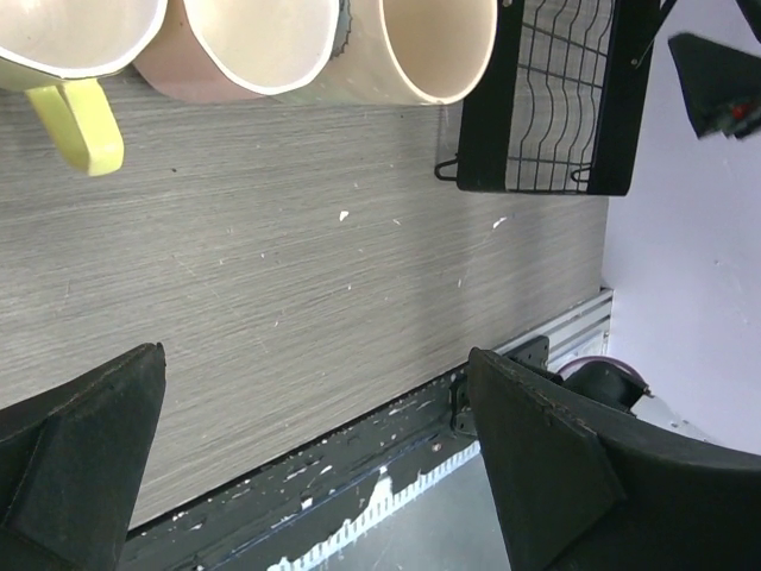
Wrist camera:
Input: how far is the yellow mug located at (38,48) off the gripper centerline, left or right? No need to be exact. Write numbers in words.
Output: ten centimetres left
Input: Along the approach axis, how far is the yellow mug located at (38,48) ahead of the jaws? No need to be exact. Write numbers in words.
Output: ten centimetres
